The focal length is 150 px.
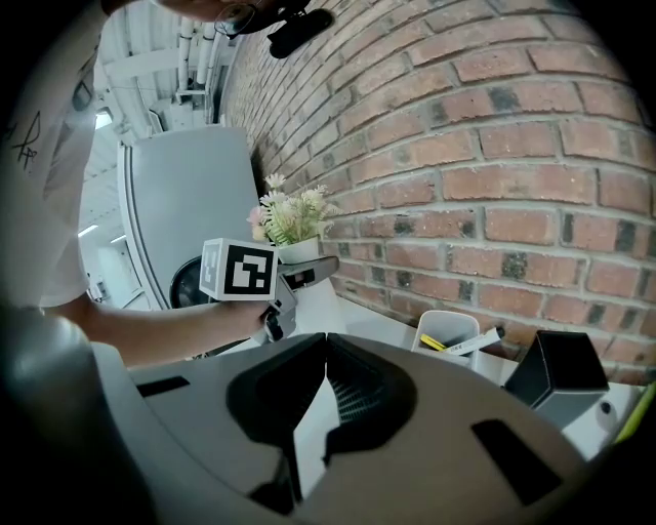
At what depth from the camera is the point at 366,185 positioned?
0.976ft

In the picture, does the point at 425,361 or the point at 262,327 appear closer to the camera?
the point at 425,361

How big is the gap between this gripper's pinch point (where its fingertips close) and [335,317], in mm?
185

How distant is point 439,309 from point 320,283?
239 mm

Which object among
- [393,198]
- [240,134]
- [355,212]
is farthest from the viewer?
[240,134]

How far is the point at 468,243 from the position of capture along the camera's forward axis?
0.19m

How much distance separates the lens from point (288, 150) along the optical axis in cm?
45.3

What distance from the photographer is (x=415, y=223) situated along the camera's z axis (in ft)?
0.82

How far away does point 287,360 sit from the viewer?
69 millimetres

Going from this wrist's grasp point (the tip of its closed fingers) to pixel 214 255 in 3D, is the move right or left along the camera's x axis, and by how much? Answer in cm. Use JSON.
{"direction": "left", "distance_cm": 11.3}

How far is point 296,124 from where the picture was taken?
378 mm

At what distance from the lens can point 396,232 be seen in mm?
286

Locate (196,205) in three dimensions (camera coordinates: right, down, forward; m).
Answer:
(-0.494, -0.203, 0.455)

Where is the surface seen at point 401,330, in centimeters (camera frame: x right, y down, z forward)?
(16.3, 16.0, 31.4)

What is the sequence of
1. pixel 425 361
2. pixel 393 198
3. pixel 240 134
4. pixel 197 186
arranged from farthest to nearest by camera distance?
1. pixel 240 134
2. pixel 197 186
3. pixel 393 198
4. pixel 425 361

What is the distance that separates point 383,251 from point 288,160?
442 mm

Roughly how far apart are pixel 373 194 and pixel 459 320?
0.906 feet

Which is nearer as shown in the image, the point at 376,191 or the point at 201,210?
the point at 376,191

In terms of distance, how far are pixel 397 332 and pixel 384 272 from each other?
140 mm

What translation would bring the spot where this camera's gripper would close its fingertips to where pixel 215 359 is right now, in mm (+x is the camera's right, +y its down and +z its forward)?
(-49, -4, -48)

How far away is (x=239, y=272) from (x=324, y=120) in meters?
0.40

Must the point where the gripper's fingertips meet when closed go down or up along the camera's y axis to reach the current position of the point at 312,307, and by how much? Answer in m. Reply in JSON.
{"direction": "down", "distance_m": 0.029}

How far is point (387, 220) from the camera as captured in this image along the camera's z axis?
290 mm

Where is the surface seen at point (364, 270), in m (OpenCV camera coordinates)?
(0.090, 0.026, 0.387)

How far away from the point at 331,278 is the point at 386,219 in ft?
0.94

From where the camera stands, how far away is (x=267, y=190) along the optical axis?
688mm
